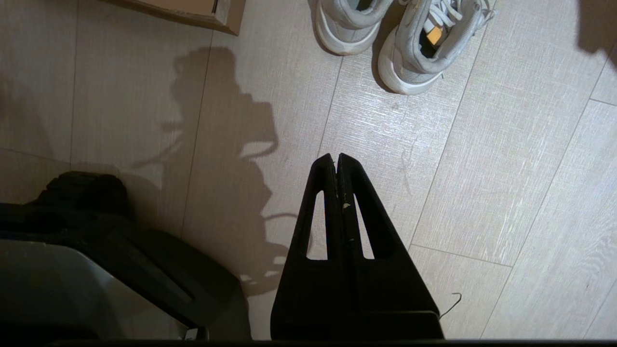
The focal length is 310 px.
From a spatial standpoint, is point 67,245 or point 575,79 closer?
point 67,245

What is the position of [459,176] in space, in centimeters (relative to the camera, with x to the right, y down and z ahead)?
(25.1, 0.3, 52.1)

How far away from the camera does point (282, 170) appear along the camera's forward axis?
523mm

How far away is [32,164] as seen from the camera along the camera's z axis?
0.521 metres

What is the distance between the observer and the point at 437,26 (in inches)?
15.12

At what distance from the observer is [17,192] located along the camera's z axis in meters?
0.534

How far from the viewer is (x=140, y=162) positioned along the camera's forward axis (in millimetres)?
521

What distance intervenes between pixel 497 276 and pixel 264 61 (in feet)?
1.818

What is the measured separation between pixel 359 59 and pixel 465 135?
0.211 m

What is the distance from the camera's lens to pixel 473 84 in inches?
18.88

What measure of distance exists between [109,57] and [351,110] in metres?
0.386

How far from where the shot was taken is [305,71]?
0.480 meters

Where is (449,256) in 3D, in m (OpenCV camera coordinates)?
(0.252, 0.148, 0.561)

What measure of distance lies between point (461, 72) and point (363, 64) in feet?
0.497

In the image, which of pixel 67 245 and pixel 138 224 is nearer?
pixel 67 245

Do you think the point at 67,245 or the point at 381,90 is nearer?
the point at 67,245

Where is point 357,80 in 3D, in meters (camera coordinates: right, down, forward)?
(0.074, -0.147, 0.482)

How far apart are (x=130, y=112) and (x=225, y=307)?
34.2 cm

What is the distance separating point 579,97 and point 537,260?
28.5cm

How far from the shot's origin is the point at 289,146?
512mm

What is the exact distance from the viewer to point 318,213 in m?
0.543
